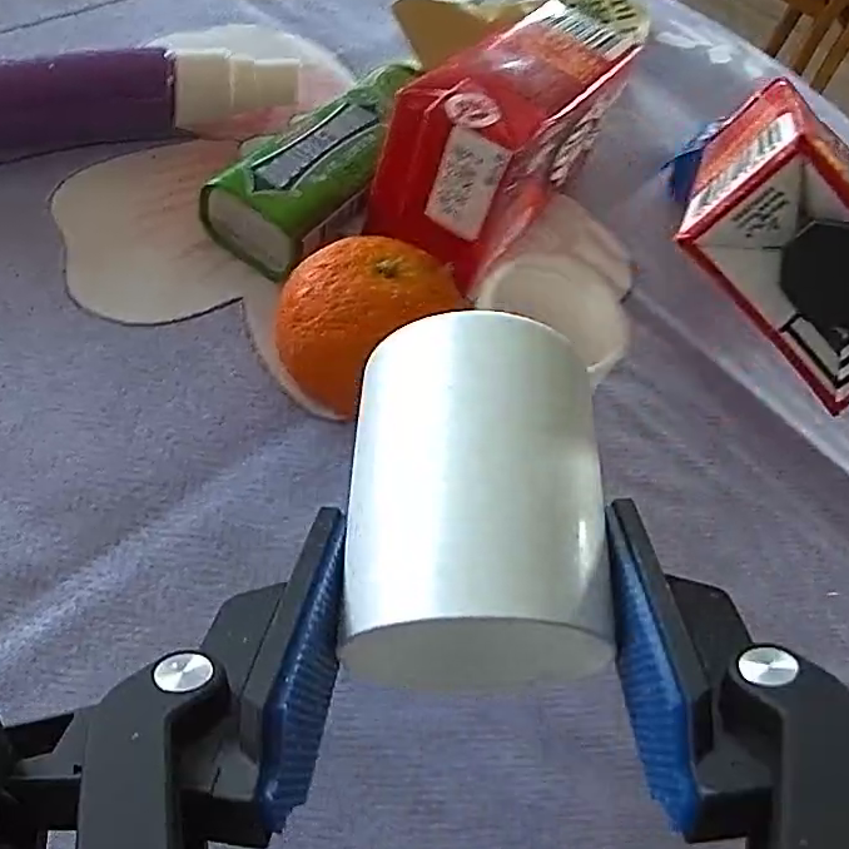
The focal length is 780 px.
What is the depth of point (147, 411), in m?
0.151
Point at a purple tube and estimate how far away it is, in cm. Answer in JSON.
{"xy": [58, 103], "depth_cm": 17.9}
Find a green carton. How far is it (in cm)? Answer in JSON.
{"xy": [296, 178], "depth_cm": 18.0}
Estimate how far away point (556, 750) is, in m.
0.130
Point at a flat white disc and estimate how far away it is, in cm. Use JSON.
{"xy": [559, 278], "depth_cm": 21.2}
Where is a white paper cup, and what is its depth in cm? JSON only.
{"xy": [477, 491], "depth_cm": 10.1}
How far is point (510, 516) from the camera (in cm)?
9.9
